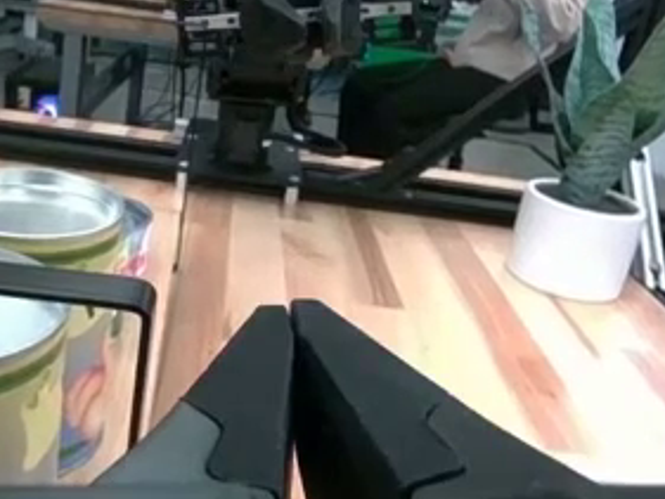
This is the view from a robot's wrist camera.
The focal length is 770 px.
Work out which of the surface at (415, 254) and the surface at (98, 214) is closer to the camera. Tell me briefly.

It looks like the surface at (98, 214) is nearer.

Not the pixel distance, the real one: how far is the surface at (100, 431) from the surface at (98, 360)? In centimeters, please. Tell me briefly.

Just about 4cm.

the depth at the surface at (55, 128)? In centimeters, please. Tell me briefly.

The camera is 79cm from the surface at (55, 128).

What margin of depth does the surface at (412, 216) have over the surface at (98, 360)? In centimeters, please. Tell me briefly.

Roughly 49cm farther from the camera.

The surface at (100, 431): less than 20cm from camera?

no

